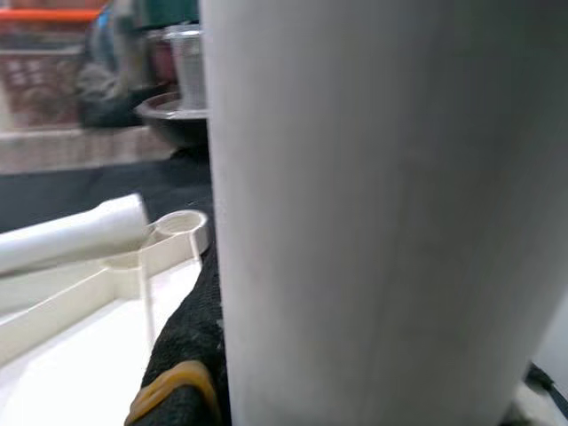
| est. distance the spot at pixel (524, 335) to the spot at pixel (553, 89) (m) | 0.043 |
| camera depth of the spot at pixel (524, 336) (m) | 0.064 |
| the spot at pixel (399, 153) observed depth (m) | 0.049 |
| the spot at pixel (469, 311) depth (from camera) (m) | 0.058 |
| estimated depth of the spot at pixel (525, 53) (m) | 0.046 |
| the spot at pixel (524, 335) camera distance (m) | 0.064 |
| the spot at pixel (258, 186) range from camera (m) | 0.060 |
